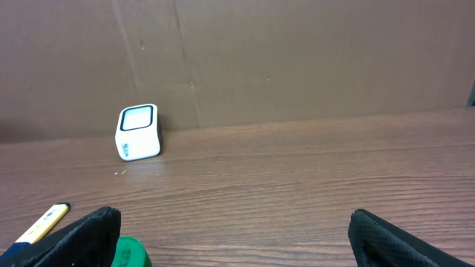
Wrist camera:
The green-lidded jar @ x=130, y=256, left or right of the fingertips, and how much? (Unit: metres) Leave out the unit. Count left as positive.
+0.090
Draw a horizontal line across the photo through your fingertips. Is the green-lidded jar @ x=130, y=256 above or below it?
Below.
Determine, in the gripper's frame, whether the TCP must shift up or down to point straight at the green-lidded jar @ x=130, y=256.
down
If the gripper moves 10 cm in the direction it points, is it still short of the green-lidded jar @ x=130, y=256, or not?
No.
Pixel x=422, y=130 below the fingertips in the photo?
No.
